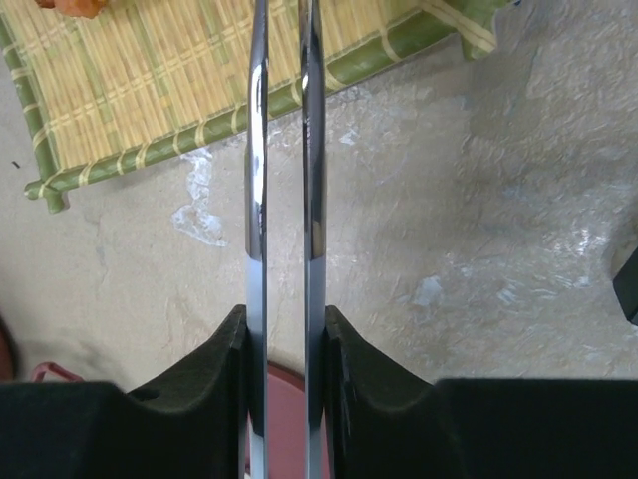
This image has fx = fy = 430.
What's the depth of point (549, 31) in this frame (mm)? Around 133 millimeters.
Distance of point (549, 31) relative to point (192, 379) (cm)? Around 13.9 centimeters.
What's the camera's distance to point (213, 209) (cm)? Around 20.5 centimeters.
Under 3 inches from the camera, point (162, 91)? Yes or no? No.
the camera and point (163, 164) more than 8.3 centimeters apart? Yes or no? Yes.
